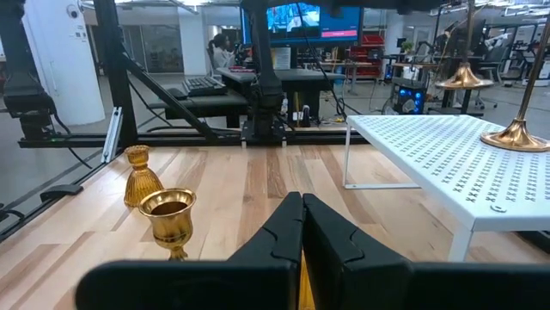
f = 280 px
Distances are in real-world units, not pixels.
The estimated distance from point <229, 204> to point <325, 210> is 1.3 ft.
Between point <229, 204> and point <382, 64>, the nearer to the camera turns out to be point <229, 204>.
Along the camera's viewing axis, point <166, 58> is 12.7 ft out.
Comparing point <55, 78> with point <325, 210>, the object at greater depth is point <55, 78>.
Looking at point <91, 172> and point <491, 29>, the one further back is point <491, 29>.
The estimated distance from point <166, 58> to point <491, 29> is 14.9 ft.
